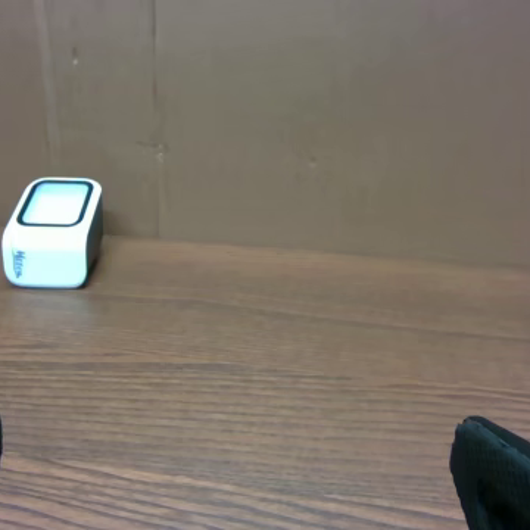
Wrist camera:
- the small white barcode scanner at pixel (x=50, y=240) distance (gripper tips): 0.441 metres.
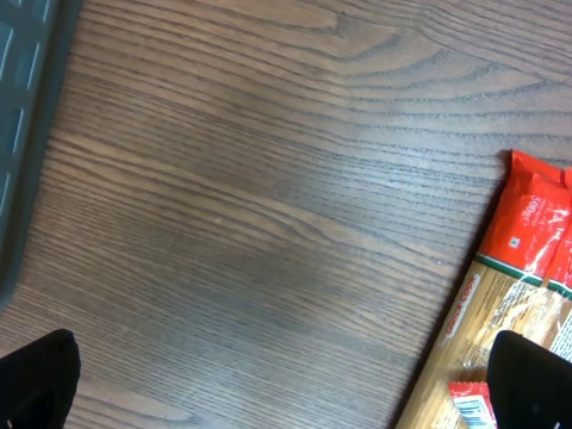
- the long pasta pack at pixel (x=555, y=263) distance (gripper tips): 0.200 metres.
